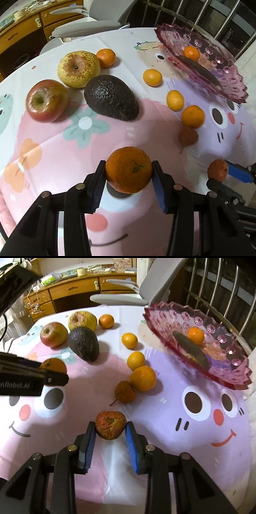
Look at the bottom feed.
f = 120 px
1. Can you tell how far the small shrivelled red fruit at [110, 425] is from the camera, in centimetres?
About 10.2 cm.
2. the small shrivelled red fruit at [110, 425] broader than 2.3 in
No.
